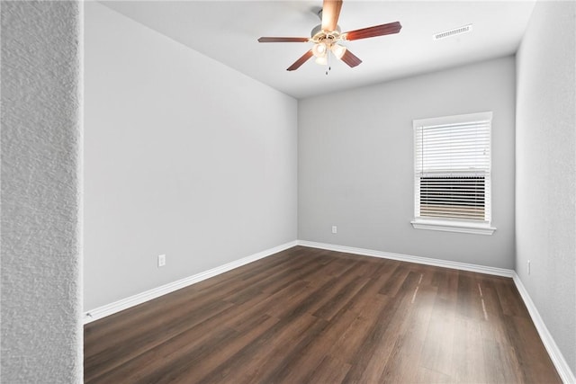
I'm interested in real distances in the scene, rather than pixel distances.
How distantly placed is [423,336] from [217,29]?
11.4 feet

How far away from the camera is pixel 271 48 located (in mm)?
3361

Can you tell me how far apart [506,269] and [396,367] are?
2.73m

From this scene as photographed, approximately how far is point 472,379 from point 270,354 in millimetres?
1310

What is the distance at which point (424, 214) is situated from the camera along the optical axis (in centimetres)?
424

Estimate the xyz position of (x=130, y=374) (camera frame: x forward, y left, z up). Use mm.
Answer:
(1805, 1008, -1173)

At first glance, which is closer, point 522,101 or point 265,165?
point 522,101

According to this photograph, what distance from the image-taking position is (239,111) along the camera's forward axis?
13.3 ft

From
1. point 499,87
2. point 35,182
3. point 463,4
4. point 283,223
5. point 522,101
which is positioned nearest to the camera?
point 35,182

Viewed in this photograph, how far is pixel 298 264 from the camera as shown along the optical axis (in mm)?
4145

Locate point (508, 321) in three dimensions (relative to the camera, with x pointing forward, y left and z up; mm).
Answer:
(2463, -1936, -1136)

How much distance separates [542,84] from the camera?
2.28 metres

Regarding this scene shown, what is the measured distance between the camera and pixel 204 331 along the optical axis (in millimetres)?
2318

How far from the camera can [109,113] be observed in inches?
102

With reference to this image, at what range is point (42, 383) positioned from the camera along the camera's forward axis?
13.6 inches

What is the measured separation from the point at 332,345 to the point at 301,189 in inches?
138

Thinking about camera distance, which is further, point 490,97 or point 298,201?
point 298,201

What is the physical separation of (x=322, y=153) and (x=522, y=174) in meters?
2.87

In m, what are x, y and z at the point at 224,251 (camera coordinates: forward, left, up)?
(3.83, 0.86, -0.81)

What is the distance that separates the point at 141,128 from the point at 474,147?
163 inches

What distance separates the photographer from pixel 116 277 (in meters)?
2.68

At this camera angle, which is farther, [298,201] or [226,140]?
[298,201]

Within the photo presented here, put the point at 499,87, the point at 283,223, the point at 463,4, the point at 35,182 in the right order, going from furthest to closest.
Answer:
1. the point at 283,223
2. the point at 499,87
3. the point at 463,4
4. the point at 35,182
